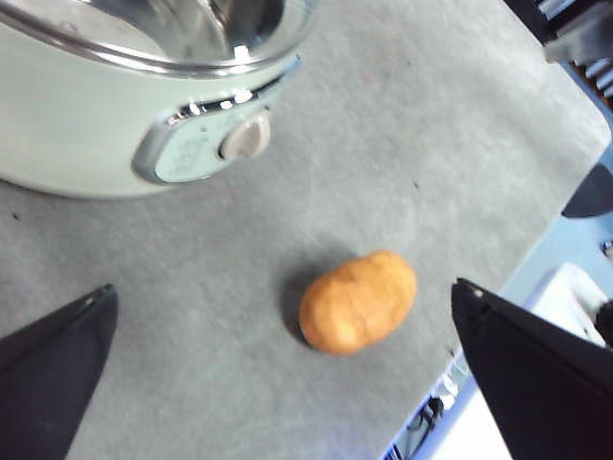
Question: Let's figure out how wide the potato seen at <359, 301> is. Answer in centimetres.
Answer: Around 5.6 centimeters.

Question: Which is nearer to us in this shot, the potato seen at <359, 301> or the lid seen at <191, 3>?
Answer: The potato.

